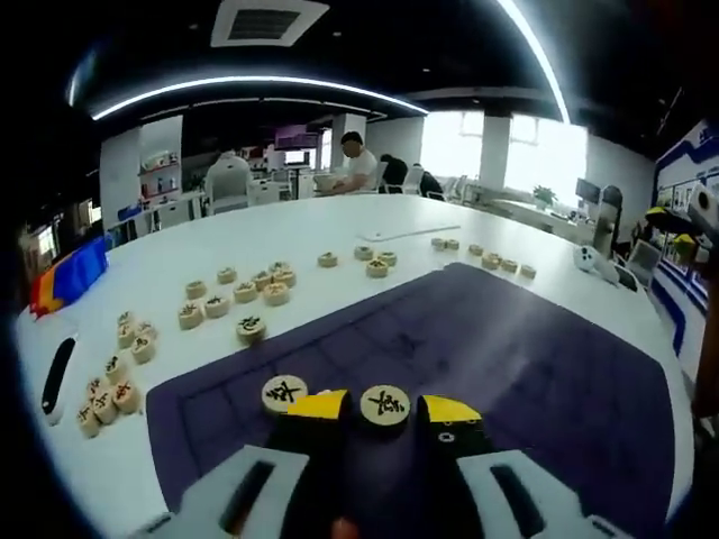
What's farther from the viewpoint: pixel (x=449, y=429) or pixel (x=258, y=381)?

Pixel (x=258, y=381)

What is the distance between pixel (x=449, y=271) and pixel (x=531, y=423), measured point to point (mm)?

227 mm

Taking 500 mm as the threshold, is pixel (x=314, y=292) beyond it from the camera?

No

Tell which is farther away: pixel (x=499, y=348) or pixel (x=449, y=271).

Pixel (x=449, y=271)

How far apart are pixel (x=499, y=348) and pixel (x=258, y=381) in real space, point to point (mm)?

183 mm

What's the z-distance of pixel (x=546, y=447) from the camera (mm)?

90 mm

